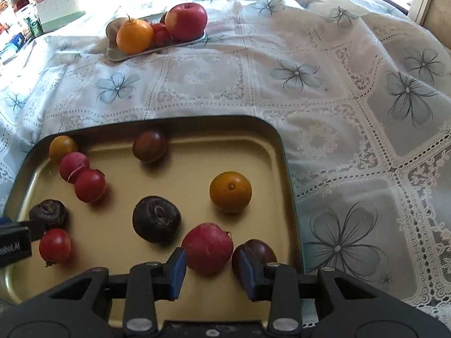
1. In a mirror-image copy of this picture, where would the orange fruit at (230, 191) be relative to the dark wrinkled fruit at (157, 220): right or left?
left
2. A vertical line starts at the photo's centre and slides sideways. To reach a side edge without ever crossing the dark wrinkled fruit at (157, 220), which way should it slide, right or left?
right
